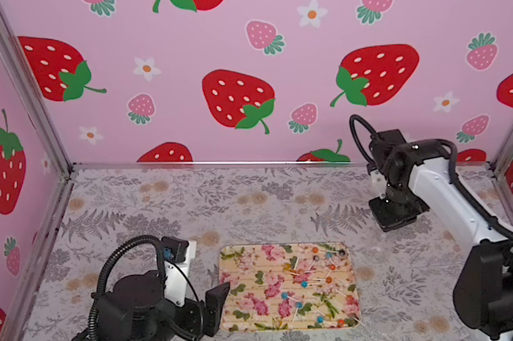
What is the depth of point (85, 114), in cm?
111.9
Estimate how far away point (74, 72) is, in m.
1.057
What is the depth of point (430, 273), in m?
1.031
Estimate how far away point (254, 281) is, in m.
1.011
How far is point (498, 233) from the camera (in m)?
0.598
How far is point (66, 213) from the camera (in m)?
1.146
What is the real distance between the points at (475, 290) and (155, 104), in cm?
84.5
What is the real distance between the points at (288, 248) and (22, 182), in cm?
64.3
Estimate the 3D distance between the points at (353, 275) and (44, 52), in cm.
84.4
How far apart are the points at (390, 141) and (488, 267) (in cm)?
32.2
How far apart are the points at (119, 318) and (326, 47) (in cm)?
77.1
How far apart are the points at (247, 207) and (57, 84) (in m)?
0.538
